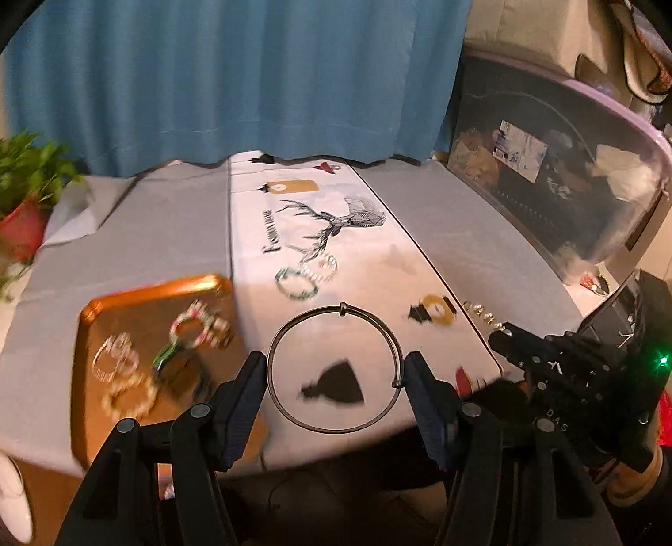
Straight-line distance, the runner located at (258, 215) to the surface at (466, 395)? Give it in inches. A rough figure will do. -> 18 inches
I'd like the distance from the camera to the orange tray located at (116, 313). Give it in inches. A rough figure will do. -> 12 inches
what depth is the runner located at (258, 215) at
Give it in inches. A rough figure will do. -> 19 inches
